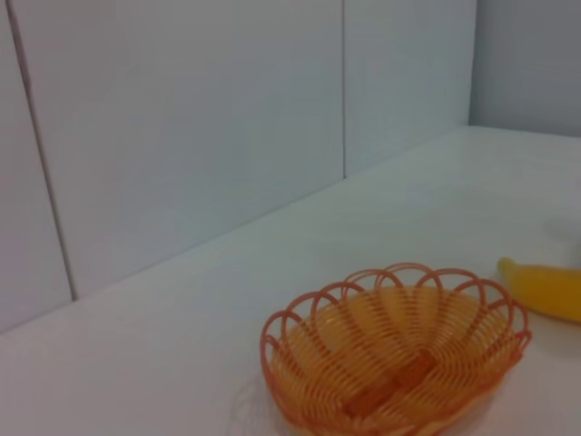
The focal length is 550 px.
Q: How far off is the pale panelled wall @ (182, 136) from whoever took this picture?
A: Roughly 50.7 cm.
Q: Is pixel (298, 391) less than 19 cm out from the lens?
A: No
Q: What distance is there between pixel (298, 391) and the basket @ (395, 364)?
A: Best guess: 6.9 cm.
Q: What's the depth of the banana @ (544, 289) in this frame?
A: It's roughly 41.7 cm from the lens.
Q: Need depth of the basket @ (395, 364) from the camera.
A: Depth: 34.9 cm.
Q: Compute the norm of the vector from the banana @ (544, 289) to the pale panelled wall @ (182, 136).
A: It's about 32.7 cm.
